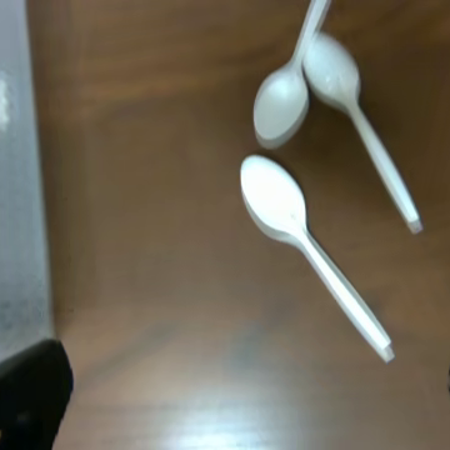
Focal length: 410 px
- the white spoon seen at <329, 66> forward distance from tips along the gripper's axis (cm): 26.8
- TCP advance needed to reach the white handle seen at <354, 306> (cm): 17.1
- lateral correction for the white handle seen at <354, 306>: right
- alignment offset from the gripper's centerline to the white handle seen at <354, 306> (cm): right by 7.2, down by 10.6
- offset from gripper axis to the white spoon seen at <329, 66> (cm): right by 5.8, up by 5.1
